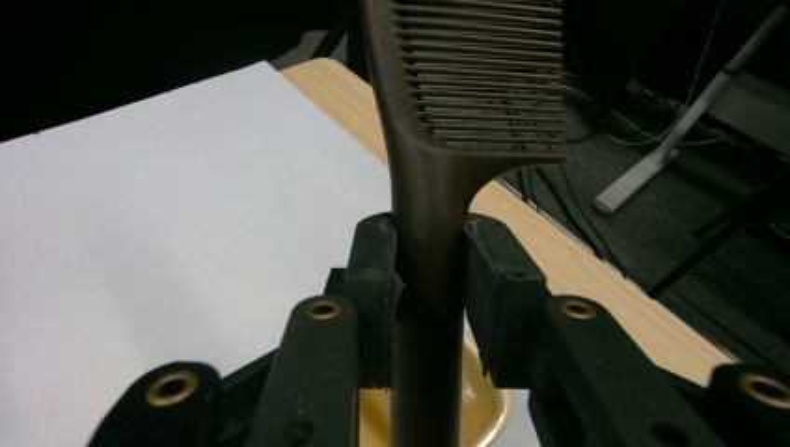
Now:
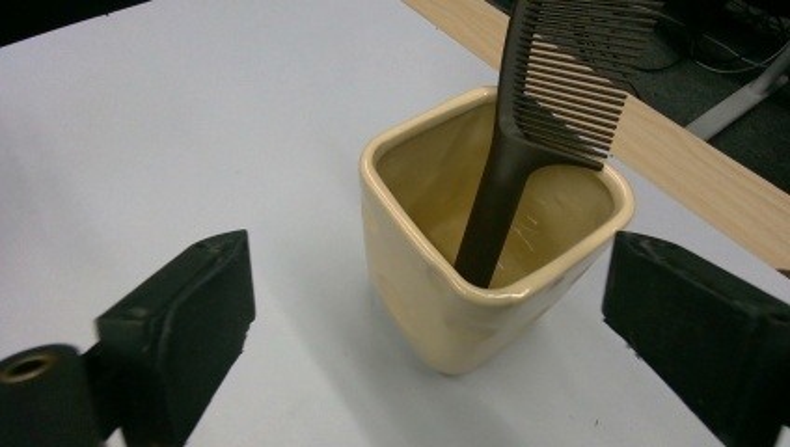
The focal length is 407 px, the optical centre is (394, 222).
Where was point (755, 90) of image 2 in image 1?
[654, 161]
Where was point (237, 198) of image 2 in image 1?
[168, 341]
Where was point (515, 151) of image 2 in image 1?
moved
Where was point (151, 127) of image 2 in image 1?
[80, 262]
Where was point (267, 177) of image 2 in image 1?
[200, 316]
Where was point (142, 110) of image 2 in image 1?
[70, 242]
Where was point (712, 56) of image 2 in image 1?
[618, 129]
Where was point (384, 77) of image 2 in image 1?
[317, 203]
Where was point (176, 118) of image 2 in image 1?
[107, 250]
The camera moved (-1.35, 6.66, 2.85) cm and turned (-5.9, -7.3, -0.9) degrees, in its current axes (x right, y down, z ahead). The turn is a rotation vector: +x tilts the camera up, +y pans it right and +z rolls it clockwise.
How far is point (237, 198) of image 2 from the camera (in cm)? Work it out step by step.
Match in image 1: (168, 341)
Lens distortion: small
Without the rotation = (168, 341) rotated by (5.9, 7.3, 0.9) degrees = (235, 288)
Shift in y = 288 - 198 = 90 px
Pixels from centre = 288 - 222 = 66 px
Depth = (focal length * move down - pixels from centre * move ahead) / shift = (407 * 6.66 - 66 * 2.85) / 90 = (2710.62 - 188.1) / 90 = 2522.52 / 90 = 28.0 cm
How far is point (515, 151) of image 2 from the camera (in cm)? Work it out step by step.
Match in image 1: it moved, so can't triangulate
Estimated depth ≈ 16.0 cm
